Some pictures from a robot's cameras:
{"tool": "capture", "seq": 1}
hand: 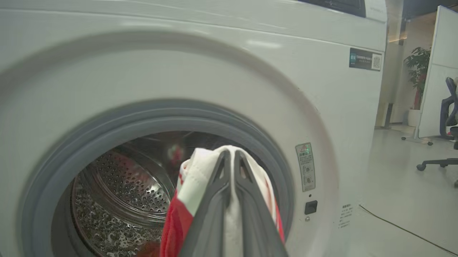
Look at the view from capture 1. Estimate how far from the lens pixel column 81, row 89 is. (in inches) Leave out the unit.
5.4
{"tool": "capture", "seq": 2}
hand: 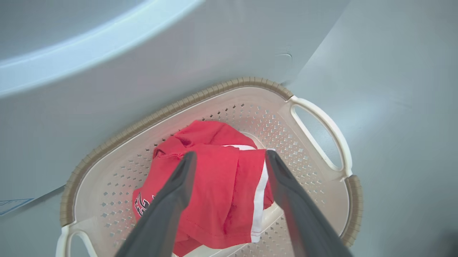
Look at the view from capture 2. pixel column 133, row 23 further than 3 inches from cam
Yes.
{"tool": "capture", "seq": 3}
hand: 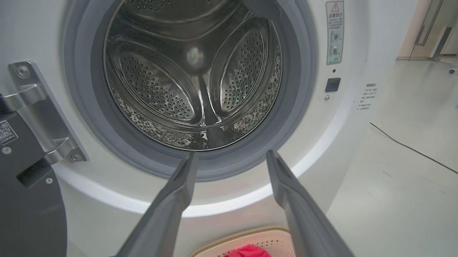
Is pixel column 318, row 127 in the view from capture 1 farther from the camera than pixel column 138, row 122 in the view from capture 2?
Yes.
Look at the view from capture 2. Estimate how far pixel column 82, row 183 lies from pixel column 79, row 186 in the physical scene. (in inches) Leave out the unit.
0.3
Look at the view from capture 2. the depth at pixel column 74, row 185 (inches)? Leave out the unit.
6.7
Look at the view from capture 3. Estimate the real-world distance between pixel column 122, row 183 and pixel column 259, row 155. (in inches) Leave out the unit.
8.7
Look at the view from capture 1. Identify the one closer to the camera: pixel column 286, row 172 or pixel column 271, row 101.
pixel column 271, row 101
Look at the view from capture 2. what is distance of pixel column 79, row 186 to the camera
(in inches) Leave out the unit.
6.8
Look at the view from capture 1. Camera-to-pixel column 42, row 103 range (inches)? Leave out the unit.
5.1
